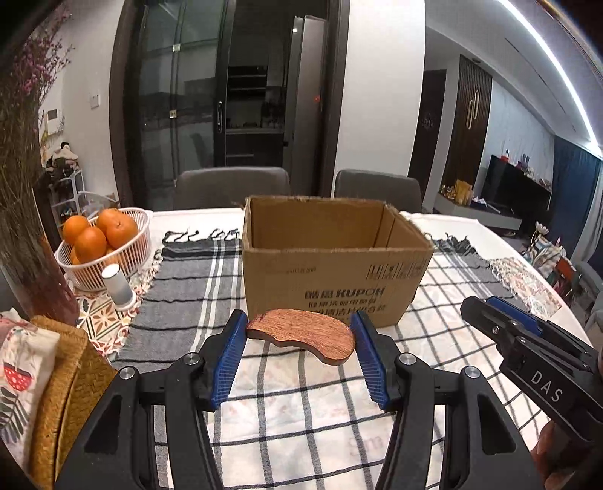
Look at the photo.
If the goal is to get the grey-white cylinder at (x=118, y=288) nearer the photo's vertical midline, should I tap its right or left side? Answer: left
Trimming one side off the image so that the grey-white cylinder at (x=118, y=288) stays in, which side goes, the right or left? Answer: right
